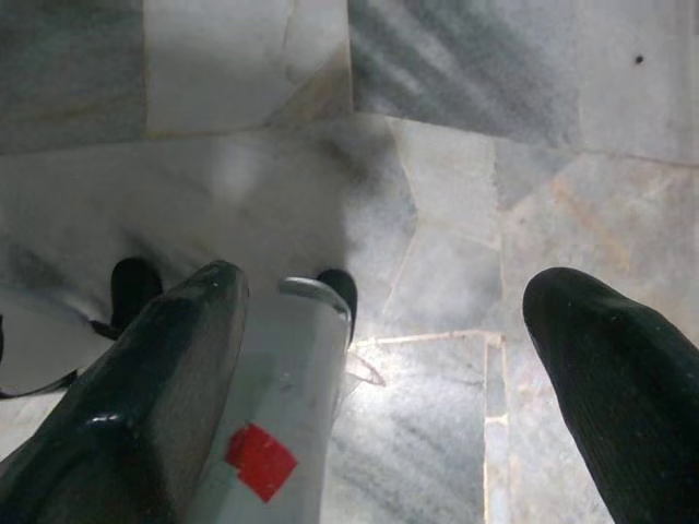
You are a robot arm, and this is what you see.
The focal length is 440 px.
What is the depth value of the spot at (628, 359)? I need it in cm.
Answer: Roughly 6.6 cm.
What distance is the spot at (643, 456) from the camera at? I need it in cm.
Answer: It's about 6.3 cm away.
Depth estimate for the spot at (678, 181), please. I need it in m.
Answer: Its depth is about 0.632 m.
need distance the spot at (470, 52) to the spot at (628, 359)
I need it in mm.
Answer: That's roughly 641 mm.
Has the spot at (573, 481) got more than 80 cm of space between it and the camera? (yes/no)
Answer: No.
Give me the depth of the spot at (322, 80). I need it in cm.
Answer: About 61.8 cm from the camera.
